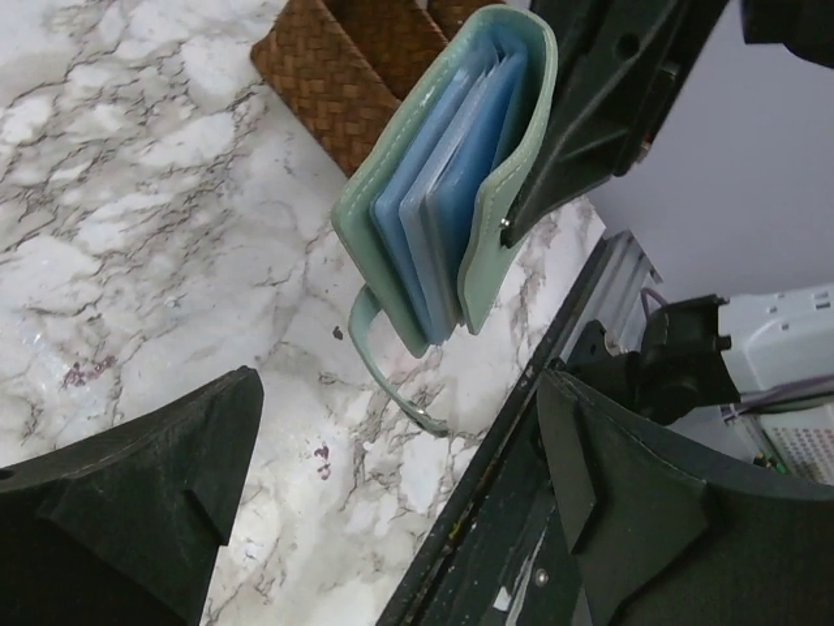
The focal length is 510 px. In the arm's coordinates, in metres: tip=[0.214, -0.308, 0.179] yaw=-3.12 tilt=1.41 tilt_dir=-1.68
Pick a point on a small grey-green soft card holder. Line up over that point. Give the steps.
Small grey-green soft card holder: pixel (488, 209)
Where the gripper would land: (206, 472)
Offset right in the picture: about -0.007 m (as if seen from straight overhead; perspective puts the point's pixel right of the landing spot)
Offset up in the picture: about 0.030 m
Picture right, in the arm's axes = (cos(yaw), sin(yaw)) = (cos(-3.12), sin(-3.12)) = (-1.000, -0.022)
Picture up, in the arm's axes = (-sin(yaw), cos(yaw)) = (0.022, -1.000)
Move = offset right * picture right + offset up * picture up = -0.007 * (-1.000, -0.022) + 0.030 * (0.022, -1.000) = (0.008, -0.030) m
Target = tip + move = (0.214, -0.308) + (0.008, -0.030) = (0.222, -0.338) m
Length of the move = sqrt(0.008^2 + (-0.030)^2) = 0.031 m
Lined up to begin with (within 0.02 m)? 0.031 >= 0.02, so no
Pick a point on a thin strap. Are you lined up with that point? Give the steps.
Thin strap: pixel (366, 309)
Where the gripper would land: (206, 472)
Offset right in the picture: about 0.002 m
Offset up in the picture: about 0.034 m
Picture right, in the arm's axes = (cos(yaw), sin(yaw)) = (cos(-3.12), sin(-3.12)) = (-1.000, -0.022)
Picture up, in the arm's axes = (-sin(yaw), cos(yaw)) = (0.022, -1.000)
Move = offset right * picture right + offset up * picture up = 0.002 * (-1.000, -0.022) + 0.034 * (0.022, -1.000) = (-0.001, -0.034) m
Target = tip + move = (0.214, -0.308) + (-0.001, -0.034) = (0.213, -0.342) m
Length of the move = sqrt((-0.001)^2 + (-0.034)^2) = 0.034 m
Lined up (within 0.02 m)? 0.034 >= 0.02, so no
